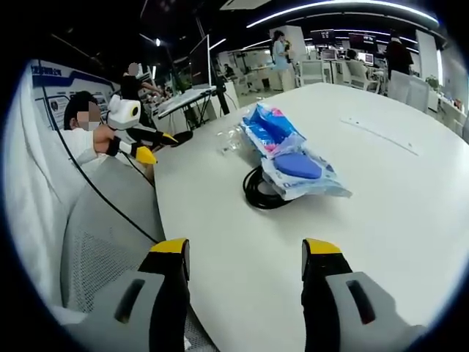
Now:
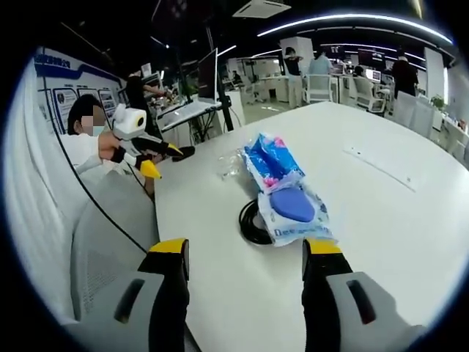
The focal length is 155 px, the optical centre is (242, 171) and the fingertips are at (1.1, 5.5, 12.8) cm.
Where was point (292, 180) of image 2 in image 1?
[294, 145]
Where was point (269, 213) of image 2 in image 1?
[274, 172]
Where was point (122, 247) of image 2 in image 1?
[120, 230]
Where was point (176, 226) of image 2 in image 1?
[177, 205]
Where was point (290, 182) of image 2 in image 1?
[292, 146]
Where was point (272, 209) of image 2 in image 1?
[277, 170]
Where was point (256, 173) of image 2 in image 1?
[256, 140]
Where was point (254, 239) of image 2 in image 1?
[260, 205]
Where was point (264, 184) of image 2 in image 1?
[265, 149]
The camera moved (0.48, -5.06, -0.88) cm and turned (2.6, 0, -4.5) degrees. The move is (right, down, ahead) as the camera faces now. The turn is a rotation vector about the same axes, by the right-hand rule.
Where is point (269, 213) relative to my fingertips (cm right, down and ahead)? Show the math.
Same point in image 1: (274, 172)
Lens distortion: small
Corrected for the turn = (274, 172) rotated by (-2.6, 0, 4.5) degrees = (274, 182)
Shift in y = 182 − 213 = -31 px
Pixels from centre = 182 − 171 = 11 px
Depth = (focal length × move down − pixels from centre × move ahead) ÷ shift = (155 × (-5.06) − 11 × (-0.88)) ÷ (-31) = (-784.3 − (-9.68)) ÷ (-31) = -774.62 ÷ (-31) = 25.0 cm
Right of the camera ≈ 4.5 cm
Down from the camera ≈ 7.0 cm
Offset = (right, down, depth) − fingertips = (4.5, 7.0, 25.0) − (1.1, 5.5, 12.8) = (3.4, 1.5, 12.2) cm
Between the fingers? no
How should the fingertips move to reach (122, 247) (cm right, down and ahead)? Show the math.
Same point in image 1: (120, 230)
Lens distortion: too large to triangulate
Depth ≈ 20.0 cm
Right of the camera ≈ -22.9 cm
Down from the camera ≈ 14.6 cm
Offset = (right, down, depth) − fingertips = (-22.9, 14.6, 20.0) − (1.1, 5.5, 12.8) = (-24.0, 9.1, 7.2) cm
Between the fingers? no
